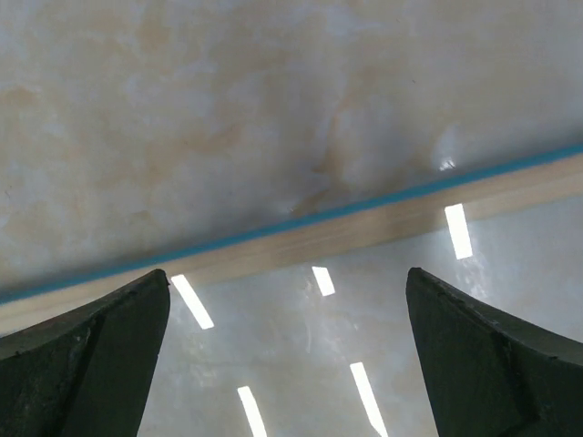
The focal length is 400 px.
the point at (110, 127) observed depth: 18.6 cm.
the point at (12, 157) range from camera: 19.8 cm.
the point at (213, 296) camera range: 19.7 cm.
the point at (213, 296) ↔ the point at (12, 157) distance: 12.3 cm.
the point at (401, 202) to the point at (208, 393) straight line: 14.3 cm.
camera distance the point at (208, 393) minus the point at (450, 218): 4.2 cm.
